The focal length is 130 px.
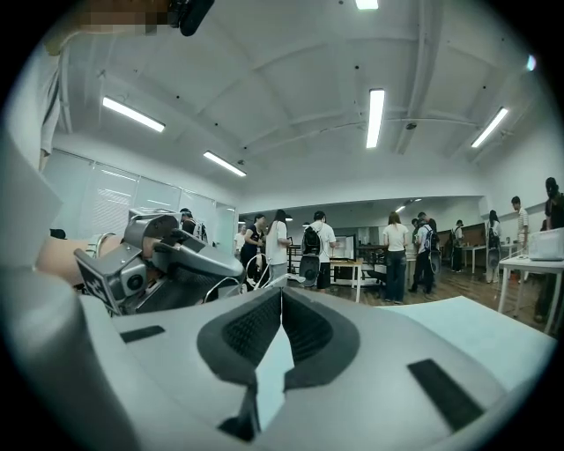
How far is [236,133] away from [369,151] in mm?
3456

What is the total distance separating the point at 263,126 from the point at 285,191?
1880mm

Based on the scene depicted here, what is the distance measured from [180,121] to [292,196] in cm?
346.8

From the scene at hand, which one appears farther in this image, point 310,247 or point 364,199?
point 364,199

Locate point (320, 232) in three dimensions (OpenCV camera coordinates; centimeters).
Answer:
(56.4, 13.3, 186.8)

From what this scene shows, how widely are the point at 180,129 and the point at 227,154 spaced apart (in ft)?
4.82

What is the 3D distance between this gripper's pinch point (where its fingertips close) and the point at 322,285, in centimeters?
190.9

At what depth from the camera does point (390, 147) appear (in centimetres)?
257.3

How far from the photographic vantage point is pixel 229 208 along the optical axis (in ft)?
15.01

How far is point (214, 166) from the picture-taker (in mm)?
3884

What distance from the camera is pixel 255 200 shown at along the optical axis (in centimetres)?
444.8

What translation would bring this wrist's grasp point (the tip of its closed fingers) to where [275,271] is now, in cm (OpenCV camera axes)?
(-7.9, 67.1, 183.2)

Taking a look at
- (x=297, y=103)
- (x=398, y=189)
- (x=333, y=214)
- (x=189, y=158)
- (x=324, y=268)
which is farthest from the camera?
(x=333, y=214)

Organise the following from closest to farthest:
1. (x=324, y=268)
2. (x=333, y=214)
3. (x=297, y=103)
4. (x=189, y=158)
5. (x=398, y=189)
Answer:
(x=324, y=268)
(x=297, y=103)
(x=398, y=189)
(x=189, y=158)
(x=333, y=214)

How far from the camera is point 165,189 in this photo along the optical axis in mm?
2752

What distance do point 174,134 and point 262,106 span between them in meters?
2.26

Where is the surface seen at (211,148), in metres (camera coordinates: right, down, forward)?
(-1.921, -2.098, 3.175)

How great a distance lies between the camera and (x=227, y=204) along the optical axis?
4457 millimetres

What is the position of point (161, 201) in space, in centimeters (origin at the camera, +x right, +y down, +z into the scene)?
(-300.2, -56.7, 266.7)

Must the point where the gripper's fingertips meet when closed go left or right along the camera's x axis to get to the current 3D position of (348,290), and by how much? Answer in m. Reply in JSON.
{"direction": "right", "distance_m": 1.447}

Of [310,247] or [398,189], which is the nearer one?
[310,247]

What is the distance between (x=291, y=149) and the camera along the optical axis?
3.42m

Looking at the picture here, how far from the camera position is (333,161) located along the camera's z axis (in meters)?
3.35

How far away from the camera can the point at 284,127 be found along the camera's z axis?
273.8 centimetres

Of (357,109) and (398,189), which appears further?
(398,189)

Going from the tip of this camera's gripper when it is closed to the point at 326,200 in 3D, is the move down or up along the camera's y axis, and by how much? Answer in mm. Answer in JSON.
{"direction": "up", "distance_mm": 663}

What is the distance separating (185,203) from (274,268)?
313.1 cm
